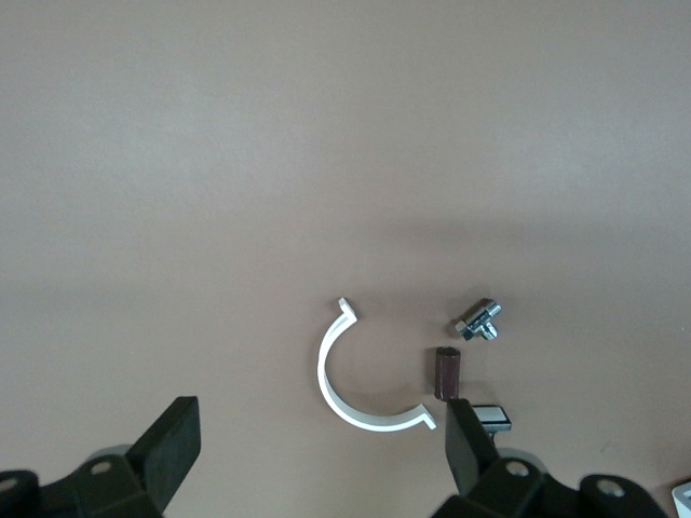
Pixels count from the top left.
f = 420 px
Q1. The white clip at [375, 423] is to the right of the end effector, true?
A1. yep

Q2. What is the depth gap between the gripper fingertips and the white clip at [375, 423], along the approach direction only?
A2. About 345 mm along the axis.

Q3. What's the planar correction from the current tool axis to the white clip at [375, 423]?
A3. Shift 43 mm to the right and 169 mm down.

